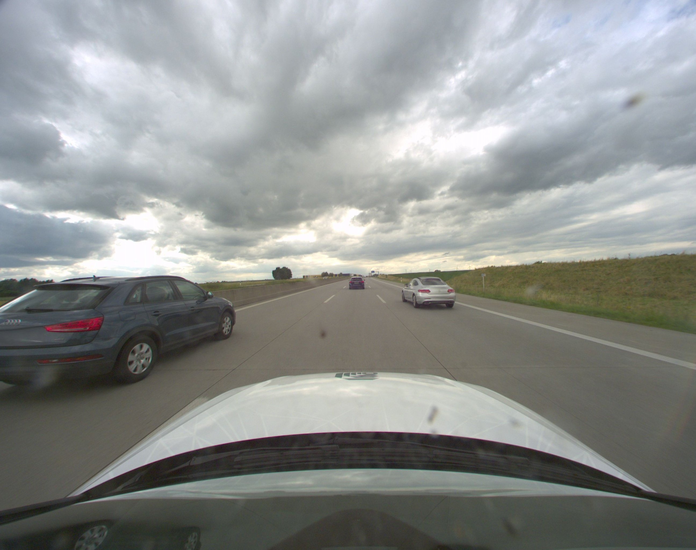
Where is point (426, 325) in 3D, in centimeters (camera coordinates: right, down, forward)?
(221, 155, 781)

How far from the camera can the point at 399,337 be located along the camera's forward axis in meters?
6.41

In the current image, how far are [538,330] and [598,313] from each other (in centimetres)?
438

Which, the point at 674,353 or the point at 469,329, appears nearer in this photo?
the point at 674,353

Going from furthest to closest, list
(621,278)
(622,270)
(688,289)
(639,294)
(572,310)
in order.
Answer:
(622,270), (621,278), (639,294), (688,289), (572,310)

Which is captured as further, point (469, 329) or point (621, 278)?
point (621, 278)

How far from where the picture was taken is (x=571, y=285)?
104 ft

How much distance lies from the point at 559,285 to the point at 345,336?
37393mm

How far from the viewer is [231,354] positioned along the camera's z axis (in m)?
5.18

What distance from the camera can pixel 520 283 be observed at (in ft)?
136

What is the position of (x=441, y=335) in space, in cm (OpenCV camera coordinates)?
(219, 152, 644)

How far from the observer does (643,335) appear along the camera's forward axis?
243 inches

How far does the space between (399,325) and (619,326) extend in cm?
606

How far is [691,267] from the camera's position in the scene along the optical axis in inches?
921

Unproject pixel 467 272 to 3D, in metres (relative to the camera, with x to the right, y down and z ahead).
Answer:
(30.05, -0.19, 68.17)

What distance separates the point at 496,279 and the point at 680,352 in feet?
163

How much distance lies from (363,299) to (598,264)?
35.2 m

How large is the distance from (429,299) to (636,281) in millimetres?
29379

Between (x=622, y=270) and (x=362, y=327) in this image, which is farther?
(x=622, y=270)

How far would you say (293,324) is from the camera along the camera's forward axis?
27.1 ft

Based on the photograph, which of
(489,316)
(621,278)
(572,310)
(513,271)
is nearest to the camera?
(489,316)

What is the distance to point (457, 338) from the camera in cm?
612

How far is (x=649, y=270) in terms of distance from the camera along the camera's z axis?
26.4 metres
